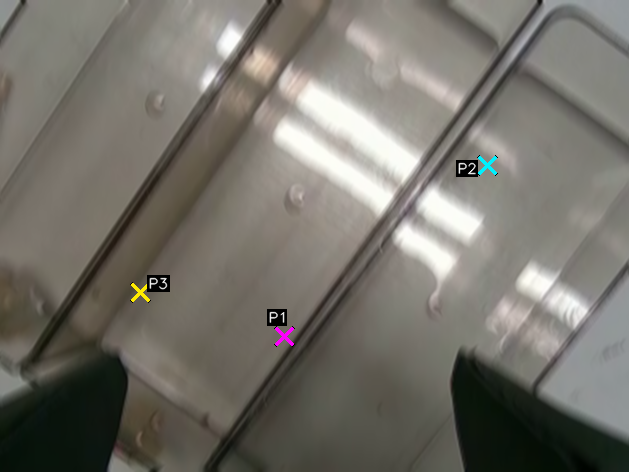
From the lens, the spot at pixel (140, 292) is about 29 centimetres away.
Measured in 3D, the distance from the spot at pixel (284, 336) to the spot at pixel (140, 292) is 7 centimetres.
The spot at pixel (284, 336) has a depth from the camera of 29 centimetres.
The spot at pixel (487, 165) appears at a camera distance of 28 centimetres.
